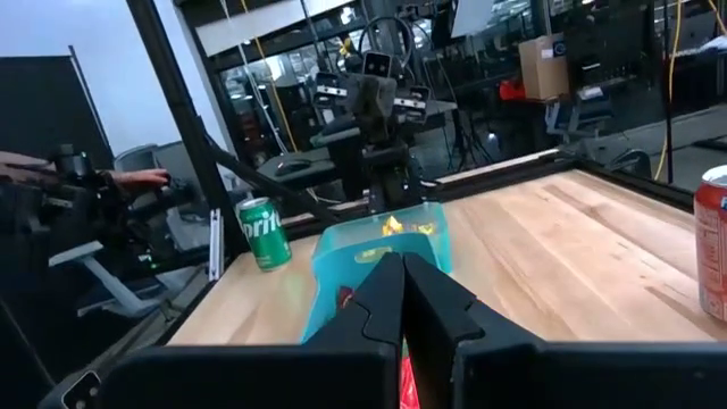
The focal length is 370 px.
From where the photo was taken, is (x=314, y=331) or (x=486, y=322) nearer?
(x=486, y=322)

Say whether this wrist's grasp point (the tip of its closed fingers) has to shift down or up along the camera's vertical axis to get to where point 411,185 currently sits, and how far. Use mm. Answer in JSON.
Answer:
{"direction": "up", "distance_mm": 57}

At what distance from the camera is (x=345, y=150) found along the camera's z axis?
3.914 feet

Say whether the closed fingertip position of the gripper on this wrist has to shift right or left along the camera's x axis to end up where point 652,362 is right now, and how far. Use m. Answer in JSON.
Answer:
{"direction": "right", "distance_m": 0.016}

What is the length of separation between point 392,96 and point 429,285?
0.51m

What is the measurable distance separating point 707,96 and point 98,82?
491.1cm

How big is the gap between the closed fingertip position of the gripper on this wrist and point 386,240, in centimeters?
35.2

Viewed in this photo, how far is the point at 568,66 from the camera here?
7.279 feet

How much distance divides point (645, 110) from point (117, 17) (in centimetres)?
438.4

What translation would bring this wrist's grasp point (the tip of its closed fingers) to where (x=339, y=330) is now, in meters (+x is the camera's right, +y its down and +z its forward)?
(-0.016, 0.003, -0.047)

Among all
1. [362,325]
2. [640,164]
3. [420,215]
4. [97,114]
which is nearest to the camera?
[362,325]

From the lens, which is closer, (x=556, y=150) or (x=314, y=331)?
(x=314, y=331)

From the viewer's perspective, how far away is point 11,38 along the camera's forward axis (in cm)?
212.2

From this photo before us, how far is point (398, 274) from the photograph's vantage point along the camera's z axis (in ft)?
0.28

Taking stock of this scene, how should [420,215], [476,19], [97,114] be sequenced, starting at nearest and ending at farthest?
[420,215]
[97,114]
[476,19]

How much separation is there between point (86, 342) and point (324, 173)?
6.645 ft

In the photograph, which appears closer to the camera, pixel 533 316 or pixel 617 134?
pixel 533 316

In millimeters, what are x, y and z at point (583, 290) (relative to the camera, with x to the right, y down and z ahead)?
(225, 91, 387)

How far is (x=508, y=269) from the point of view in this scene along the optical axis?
0.46m

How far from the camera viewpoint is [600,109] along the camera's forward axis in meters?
3.25

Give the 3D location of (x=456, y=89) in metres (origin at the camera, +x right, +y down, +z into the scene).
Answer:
(0.827, -1.112, 3.558)

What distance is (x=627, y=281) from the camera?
0.38m

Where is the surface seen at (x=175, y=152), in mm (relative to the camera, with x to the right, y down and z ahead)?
(-1762, -464, 3309)

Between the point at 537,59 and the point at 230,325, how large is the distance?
2.36 m

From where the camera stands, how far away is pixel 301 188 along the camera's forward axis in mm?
1247

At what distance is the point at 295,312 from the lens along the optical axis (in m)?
0.50

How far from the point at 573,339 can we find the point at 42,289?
258.8 centimetres
